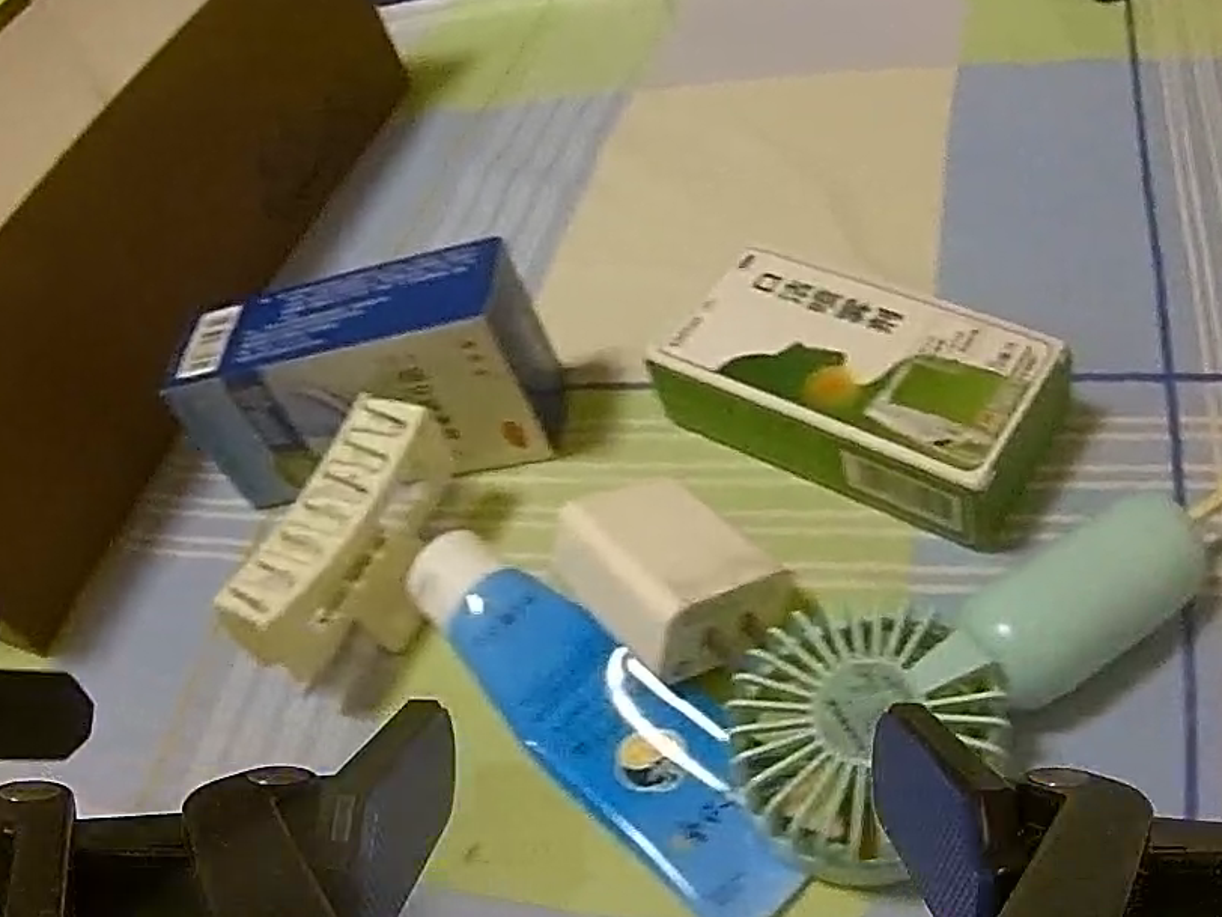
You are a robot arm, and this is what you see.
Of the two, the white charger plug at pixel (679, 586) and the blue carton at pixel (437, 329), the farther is the blue carton.
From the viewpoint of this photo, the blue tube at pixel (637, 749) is 28cm away.
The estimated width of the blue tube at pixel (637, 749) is 4cm.
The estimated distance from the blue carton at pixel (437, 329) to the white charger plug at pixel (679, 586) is 11cm.
